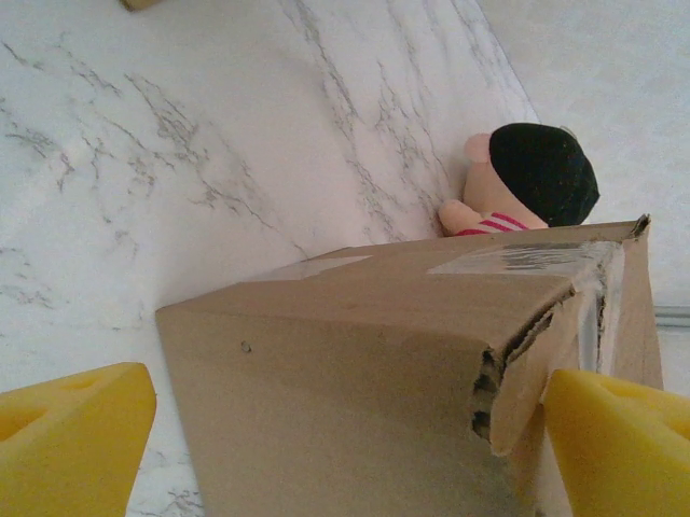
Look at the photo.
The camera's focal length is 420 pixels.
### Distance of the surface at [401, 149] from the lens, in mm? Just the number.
326

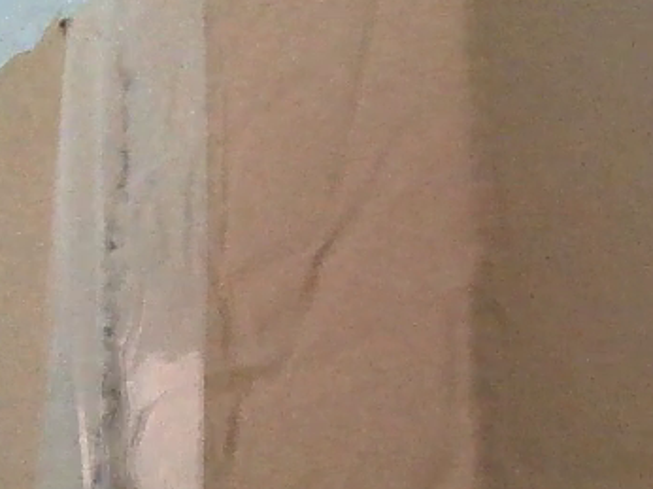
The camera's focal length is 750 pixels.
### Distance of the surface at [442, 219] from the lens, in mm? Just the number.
67

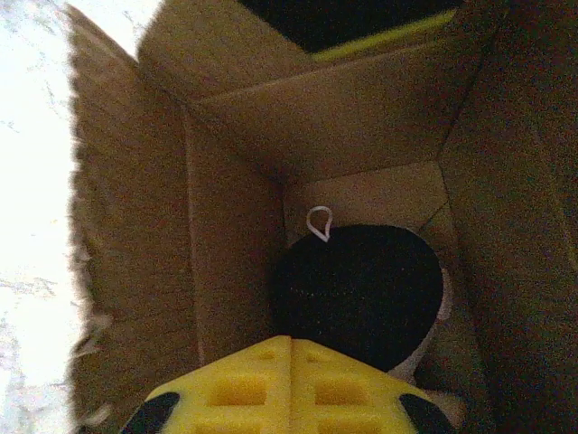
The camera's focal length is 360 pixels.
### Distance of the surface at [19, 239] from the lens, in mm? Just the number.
250

